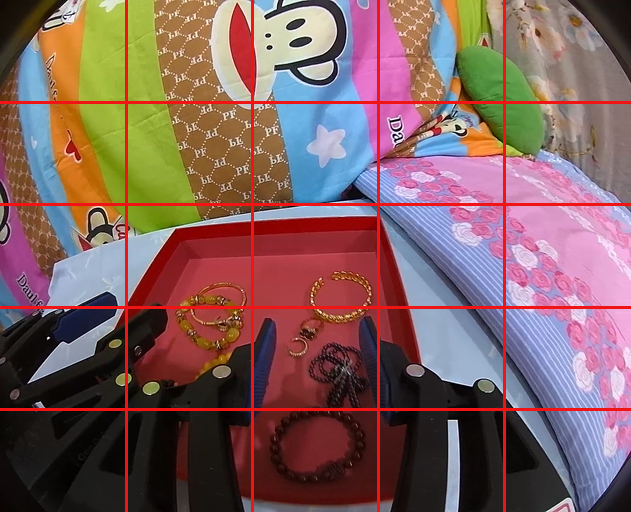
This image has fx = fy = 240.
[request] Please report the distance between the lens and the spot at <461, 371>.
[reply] 0.16 metres
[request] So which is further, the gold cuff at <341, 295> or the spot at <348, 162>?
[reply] the spot at <348, 162>
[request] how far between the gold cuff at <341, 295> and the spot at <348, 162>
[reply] 0.21 metres
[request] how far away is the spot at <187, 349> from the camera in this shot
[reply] 0.20 metres
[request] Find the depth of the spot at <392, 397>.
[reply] 0.07 metres
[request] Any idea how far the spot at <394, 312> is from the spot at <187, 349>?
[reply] 0.19 metres
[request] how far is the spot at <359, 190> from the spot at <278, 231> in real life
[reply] 0.17 metres
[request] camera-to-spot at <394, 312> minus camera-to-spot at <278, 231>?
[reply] -0.07 metres
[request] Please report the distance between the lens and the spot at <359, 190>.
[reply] 0.36 metres
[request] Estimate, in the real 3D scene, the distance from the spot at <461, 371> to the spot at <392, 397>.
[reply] 0.14 metres
